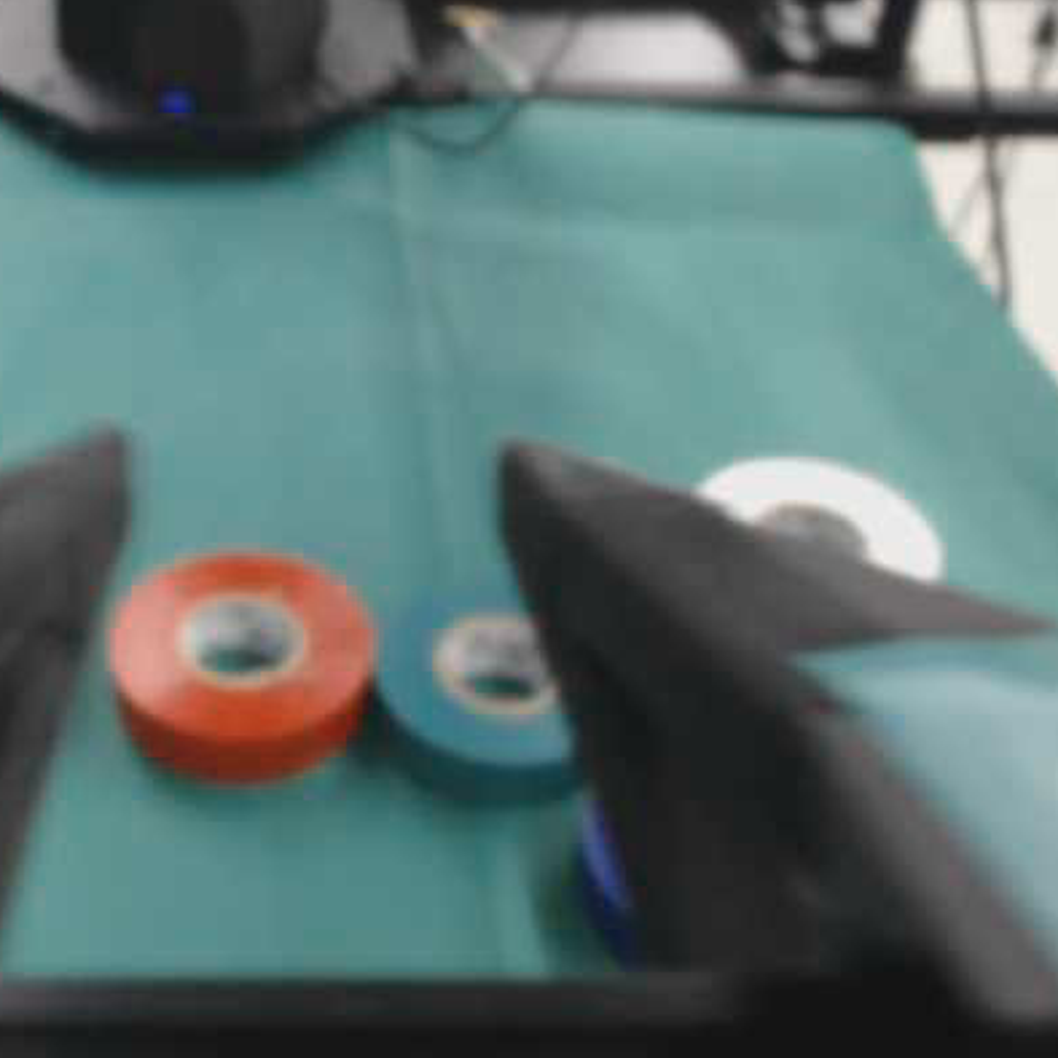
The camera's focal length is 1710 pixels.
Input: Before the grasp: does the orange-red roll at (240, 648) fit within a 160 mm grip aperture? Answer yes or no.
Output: Yes
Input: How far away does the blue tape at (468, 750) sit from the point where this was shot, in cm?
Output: 44.5 cm.
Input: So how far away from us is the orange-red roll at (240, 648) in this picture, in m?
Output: It's about 0.493 m away.
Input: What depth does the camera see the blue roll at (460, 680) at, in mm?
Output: 483 mm.
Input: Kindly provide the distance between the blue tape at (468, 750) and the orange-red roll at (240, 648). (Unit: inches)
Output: I get 3.1 in.
